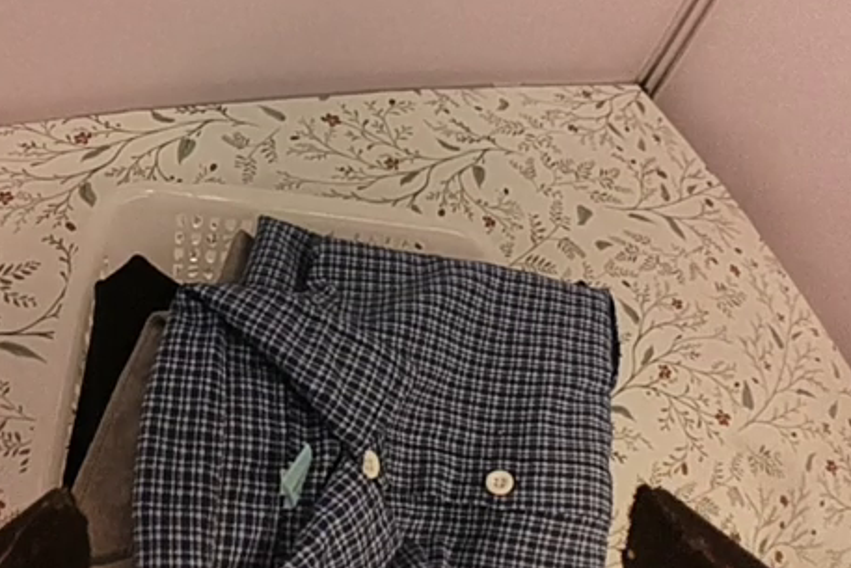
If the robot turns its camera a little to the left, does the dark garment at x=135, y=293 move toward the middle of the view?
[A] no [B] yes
[B]
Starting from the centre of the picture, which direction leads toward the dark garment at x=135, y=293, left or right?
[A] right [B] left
[B]
